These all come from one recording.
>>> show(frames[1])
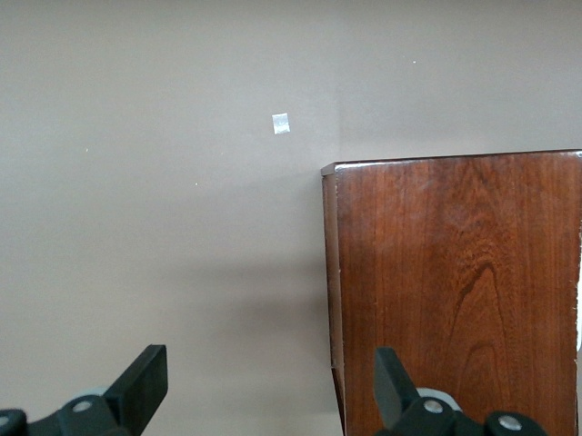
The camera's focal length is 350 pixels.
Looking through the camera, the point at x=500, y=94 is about 55.2 cm away.
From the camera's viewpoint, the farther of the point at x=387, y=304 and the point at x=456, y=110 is the point at x=456, y=110.
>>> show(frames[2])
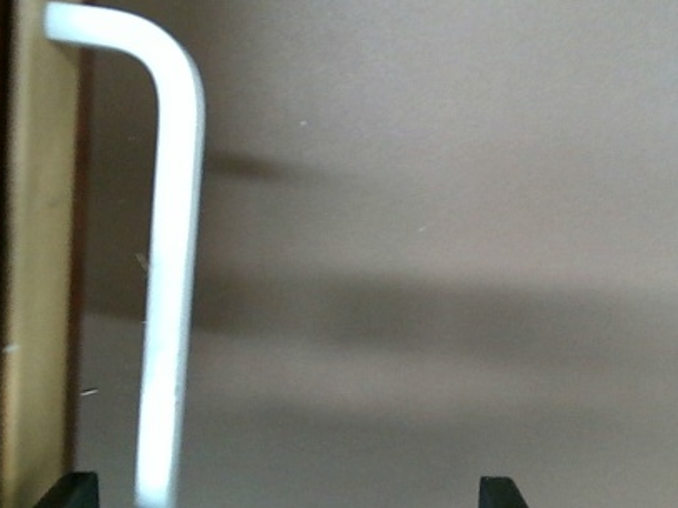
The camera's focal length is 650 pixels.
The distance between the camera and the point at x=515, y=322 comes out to 29.1 cm.
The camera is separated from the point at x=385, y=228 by 28.5 cm.
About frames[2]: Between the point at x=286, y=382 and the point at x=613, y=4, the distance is 21.6 cm.
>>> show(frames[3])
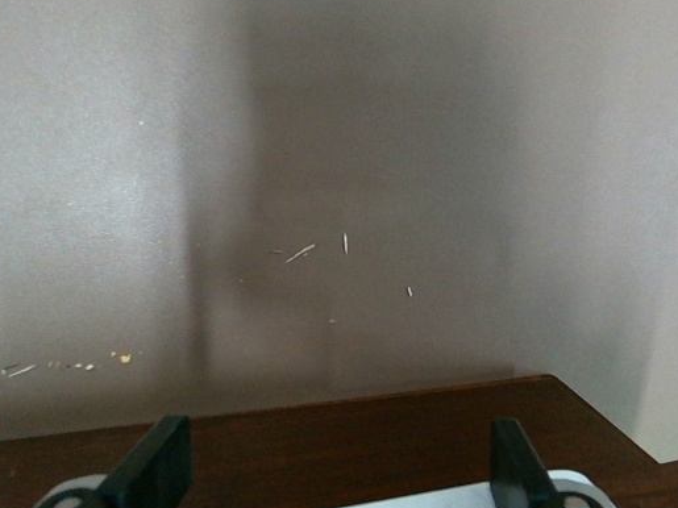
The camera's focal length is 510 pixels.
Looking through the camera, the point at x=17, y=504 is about 21.2 cm away.
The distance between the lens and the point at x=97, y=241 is 24.4 cm.
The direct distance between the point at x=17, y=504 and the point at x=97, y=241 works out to 11.1 cm.
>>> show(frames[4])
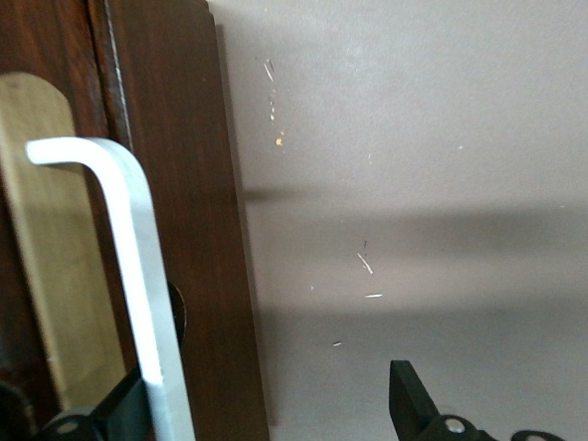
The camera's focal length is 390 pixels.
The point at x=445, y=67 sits 22.5 cm from the camera.
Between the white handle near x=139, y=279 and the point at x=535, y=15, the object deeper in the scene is the point at x=535, y=15.
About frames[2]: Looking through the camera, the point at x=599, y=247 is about 28.4 cm away.
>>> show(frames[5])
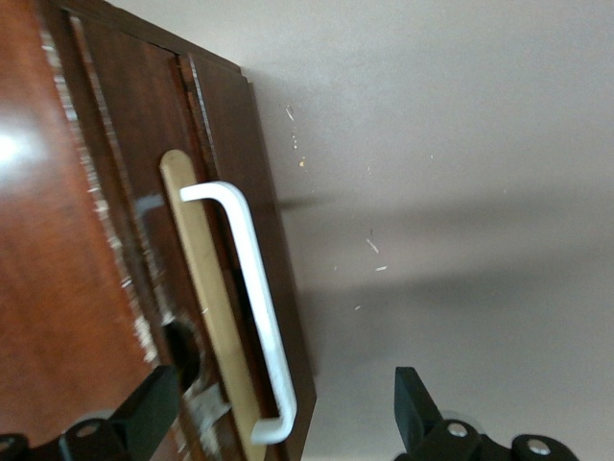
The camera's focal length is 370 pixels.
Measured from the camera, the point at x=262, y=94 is 33.4 cm away.
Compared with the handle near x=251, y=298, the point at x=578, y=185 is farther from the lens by 9.6 cm.
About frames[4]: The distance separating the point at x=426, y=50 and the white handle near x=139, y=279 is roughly 20.3 cm.
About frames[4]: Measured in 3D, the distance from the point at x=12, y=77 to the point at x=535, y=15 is 24.6 cm.
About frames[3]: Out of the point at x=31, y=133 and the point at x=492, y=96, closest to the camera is the point at x=31, y=133.
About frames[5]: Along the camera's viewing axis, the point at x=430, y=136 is 31.6 cm out.
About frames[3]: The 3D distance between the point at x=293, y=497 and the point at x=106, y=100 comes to 18.9 cm.
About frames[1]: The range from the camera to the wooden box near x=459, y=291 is 37.1 cm.
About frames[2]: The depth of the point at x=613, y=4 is 26.5 cm.
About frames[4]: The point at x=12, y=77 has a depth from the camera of 11.9 cm.
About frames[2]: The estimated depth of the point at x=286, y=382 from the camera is 29.9 cm.
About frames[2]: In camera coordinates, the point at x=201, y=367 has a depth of 29.9 cm.
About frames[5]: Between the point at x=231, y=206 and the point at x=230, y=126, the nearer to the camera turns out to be the point at x=231, y=206.
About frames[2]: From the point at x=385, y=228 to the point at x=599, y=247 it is 9.4 cm.
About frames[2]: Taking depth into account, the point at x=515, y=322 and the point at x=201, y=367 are 14.5 cm apart.
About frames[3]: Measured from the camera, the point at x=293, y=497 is 21.8 cm away.
